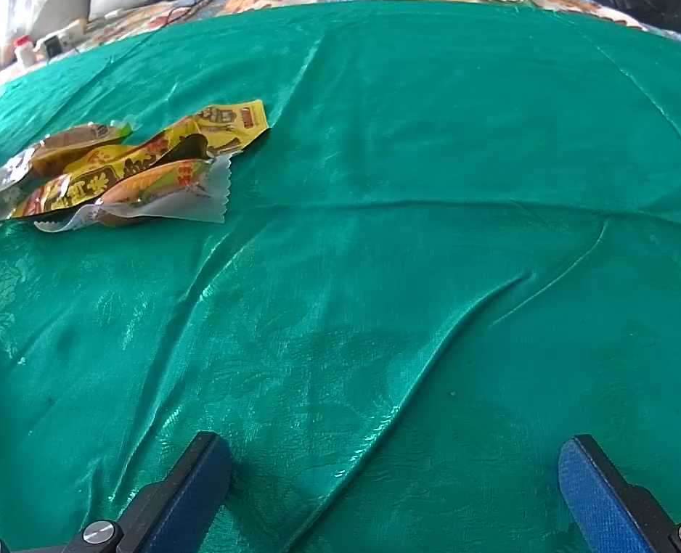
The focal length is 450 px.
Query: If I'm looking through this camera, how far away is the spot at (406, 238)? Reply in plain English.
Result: The estimated depth of the spot at (406, 238) from the camera is 16.5 cm.
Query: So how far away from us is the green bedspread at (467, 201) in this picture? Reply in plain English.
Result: The green bedspread at (467, 201) lies at roughly 17.7 cm from the camera.
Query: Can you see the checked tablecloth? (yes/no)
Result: no
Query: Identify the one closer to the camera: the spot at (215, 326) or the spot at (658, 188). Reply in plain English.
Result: In this photo, of the spot at (215, 326) and the spot at (658, 188), the one closer to the camera is the spot at (215, 326).
